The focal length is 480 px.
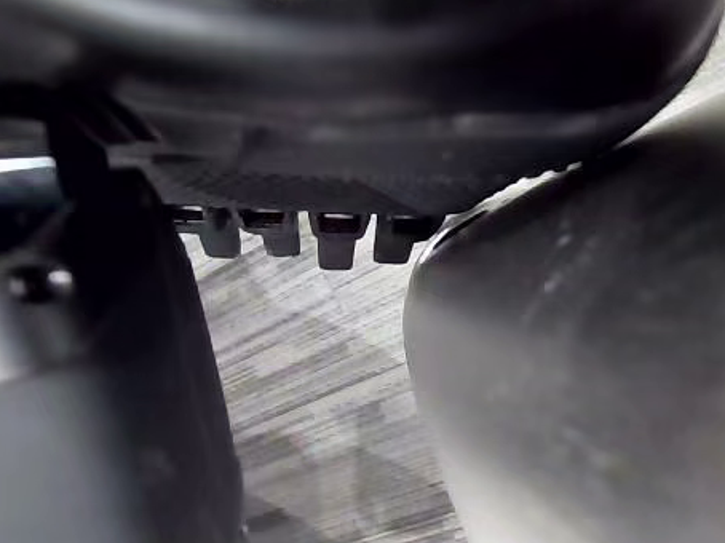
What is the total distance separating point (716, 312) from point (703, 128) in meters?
0.03

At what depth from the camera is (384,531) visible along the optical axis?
593mm

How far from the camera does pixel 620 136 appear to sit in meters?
0.07

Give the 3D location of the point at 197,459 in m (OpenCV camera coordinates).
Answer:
(-0.023, 0.026, 0.065)

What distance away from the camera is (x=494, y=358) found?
0.07 m

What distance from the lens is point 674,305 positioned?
6.3cm

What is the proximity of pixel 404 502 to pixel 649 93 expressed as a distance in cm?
61.6

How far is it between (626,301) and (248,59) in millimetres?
57

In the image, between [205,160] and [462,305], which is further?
[462,305]

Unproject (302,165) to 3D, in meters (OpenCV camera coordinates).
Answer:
(-0.008, -0.014, 0.063)

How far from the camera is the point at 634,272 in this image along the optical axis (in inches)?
2.79

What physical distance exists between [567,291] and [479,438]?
0.086 feet

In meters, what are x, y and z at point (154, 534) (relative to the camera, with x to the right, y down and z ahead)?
(-0.026, 0.033, 0.058)

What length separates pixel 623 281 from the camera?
0.232 ft

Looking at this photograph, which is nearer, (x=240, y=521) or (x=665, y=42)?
(x=665, y=42)

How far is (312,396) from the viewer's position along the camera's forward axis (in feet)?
2.05

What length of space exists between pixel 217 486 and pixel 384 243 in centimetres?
6.5

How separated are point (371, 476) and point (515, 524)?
576 millimetres

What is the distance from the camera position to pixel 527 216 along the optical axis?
0.268 feet

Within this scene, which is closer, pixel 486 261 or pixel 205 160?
pixel 205 160

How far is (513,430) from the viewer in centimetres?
7.0
